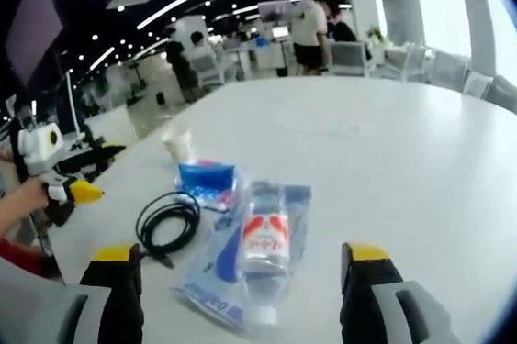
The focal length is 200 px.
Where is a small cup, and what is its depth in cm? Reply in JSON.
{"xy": [176, 139], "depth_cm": 39.8}
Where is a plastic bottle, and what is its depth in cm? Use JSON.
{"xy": [264, 249], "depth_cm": 16.7}
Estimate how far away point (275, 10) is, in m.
2.329
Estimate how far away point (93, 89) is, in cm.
379.6
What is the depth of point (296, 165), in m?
0.352
